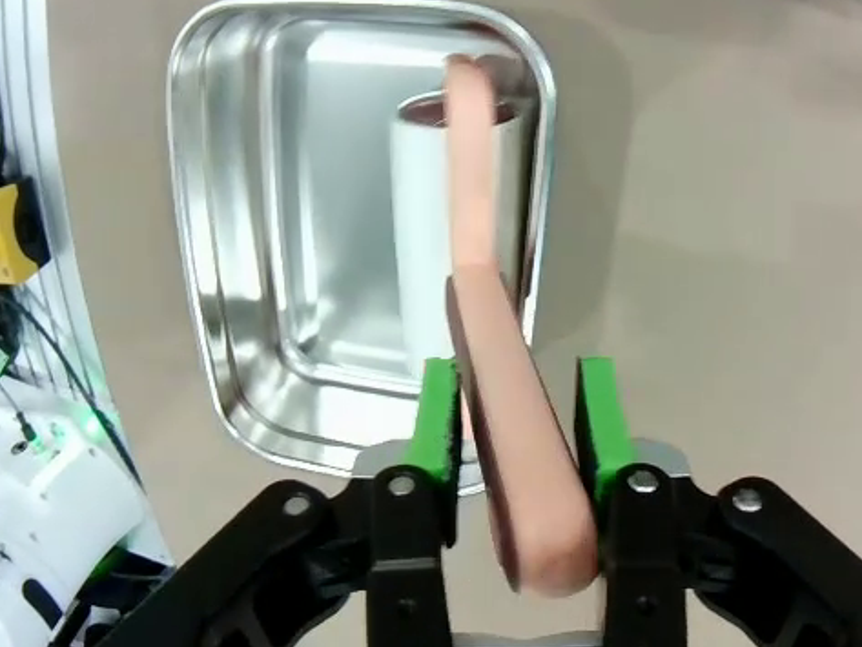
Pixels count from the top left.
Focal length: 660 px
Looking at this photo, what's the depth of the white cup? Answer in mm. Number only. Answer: 201
